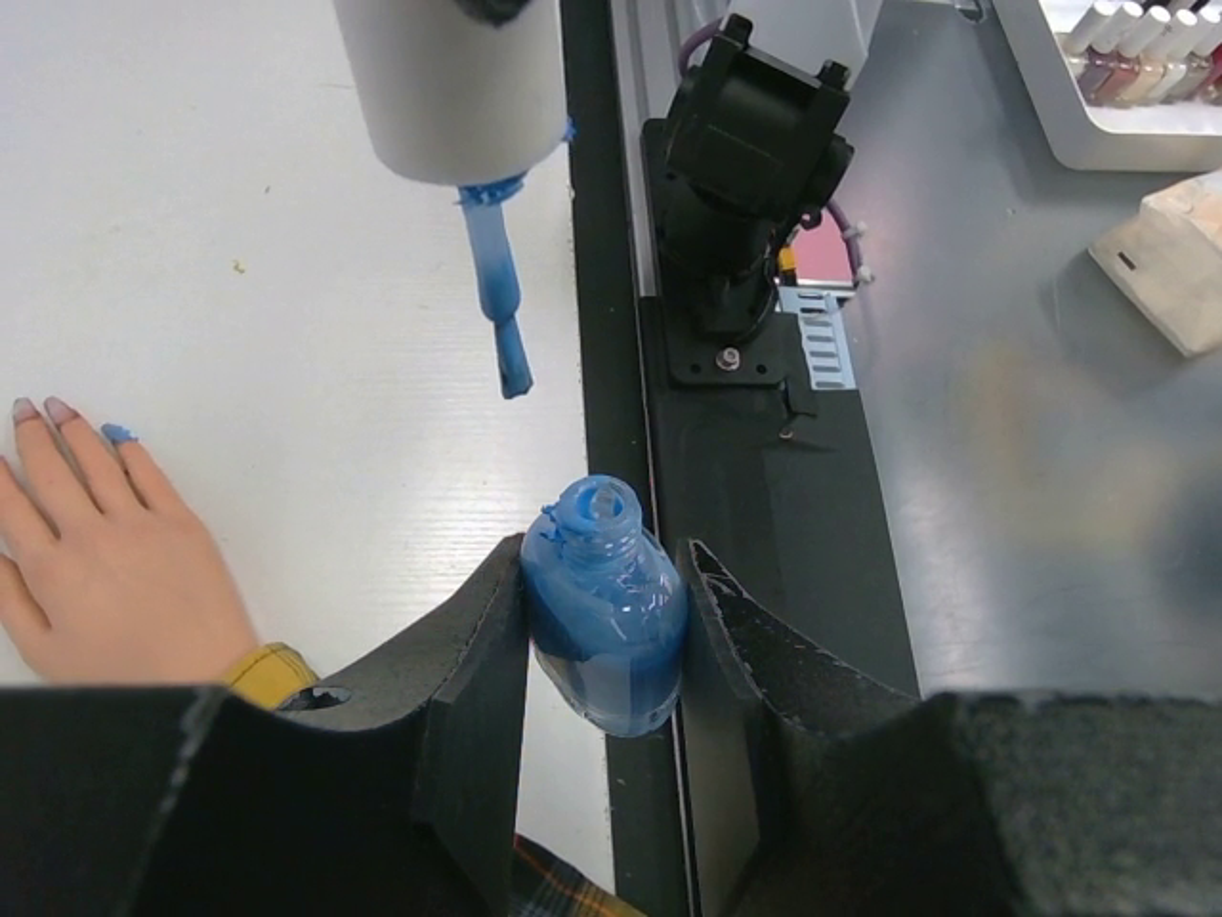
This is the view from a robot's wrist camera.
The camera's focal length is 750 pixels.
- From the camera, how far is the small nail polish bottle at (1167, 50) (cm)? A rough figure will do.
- 54 centimeters
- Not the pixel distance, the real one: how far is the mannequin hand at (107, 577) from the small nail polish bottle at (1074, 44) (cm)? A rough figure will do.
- 70 centimeters
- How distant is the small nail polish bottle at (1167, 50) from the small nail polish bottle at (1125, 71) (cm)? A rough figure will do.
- 3 centimeters
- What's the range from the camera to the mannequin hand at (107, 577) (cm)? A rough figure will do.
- 32 centimeters
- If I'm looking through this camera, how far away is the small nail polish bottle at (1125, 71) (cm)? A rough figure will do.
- 55 centimeters
